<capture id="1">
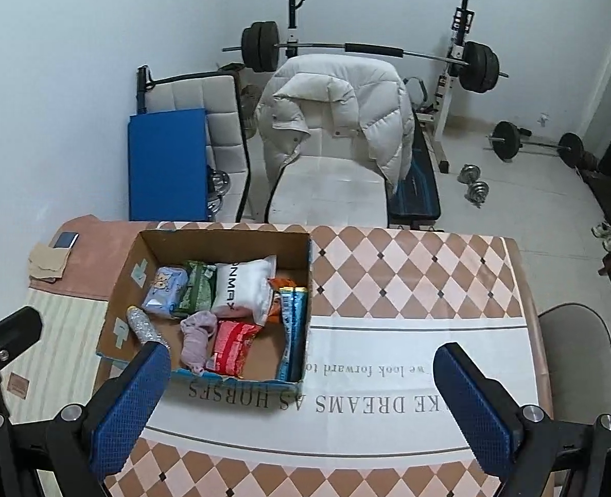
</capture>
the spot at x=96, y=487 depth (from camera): 43 millimetres
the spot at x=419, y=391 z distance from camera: 472 millimetres
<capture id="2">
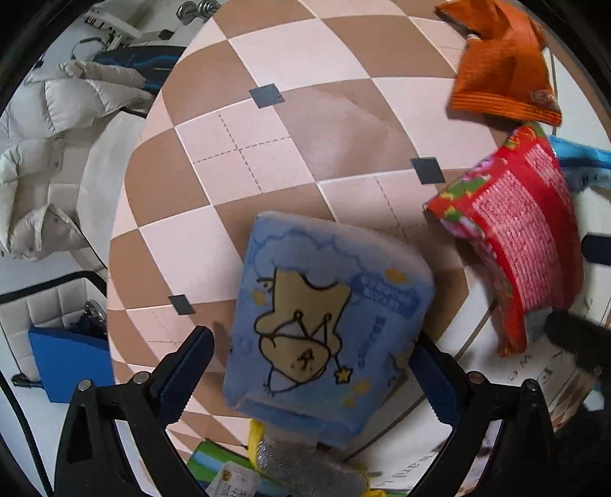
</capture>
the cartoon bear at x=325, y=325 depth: 75 millimetres
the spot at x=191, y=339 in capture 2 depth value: 94 millimetres
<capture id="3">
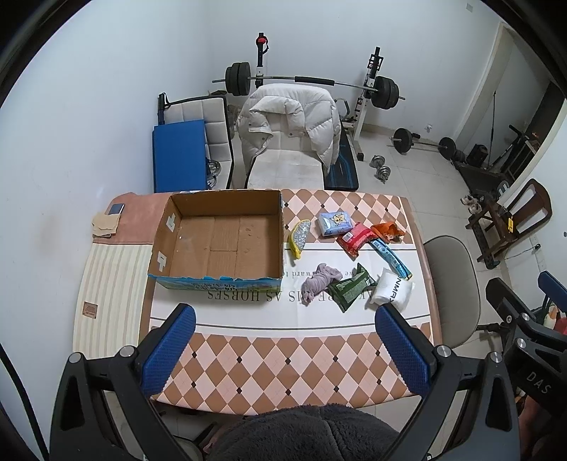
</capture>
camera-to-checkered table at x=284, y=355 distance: 479 millimetres
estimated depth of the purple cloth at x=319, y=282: 537 millimetres
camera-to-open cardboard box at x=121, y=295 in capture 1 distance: 490 millimetres
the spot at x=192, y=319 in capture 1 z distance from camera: 496 millimetres
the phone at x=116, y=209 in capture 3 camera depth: 665 millimetres
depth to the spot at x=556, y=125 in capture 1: 1923 millimetres
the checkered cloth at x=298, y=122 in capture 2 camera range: 92 millimetres
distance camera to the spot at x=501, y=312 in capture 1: 546 millimetres
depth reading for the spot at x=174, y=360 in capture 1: 501 millimetres
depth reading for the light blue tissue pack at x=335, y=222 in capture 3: 640 millimetres
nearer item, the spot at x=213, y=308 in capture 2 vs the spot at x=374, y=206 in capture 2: The spot at x=374, y=206 in capture 2
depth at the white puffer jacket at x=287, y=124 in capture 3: 1140 millimetres
